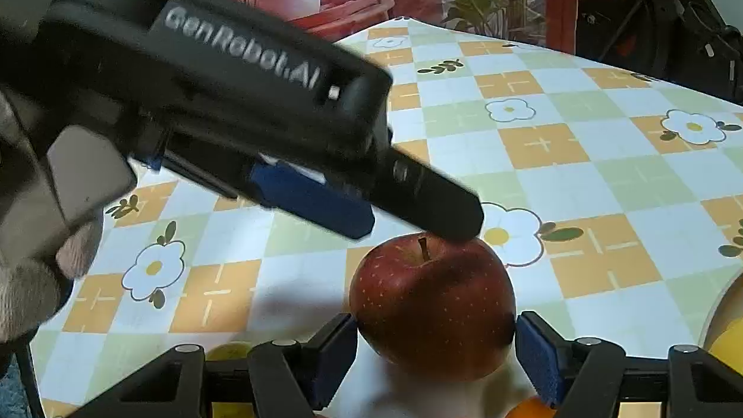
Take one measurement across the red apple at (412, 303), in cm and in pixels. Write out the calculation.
True span ≈ 5.0 cm
Edges: (349, 297), (514, 315)
Span in pixels = √((514 − 349)² + (315 − 297)²) = 166 px
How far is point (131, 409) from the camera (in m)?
0.057
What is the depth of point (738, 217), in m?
0.221
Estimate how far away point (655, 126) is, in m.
0.305
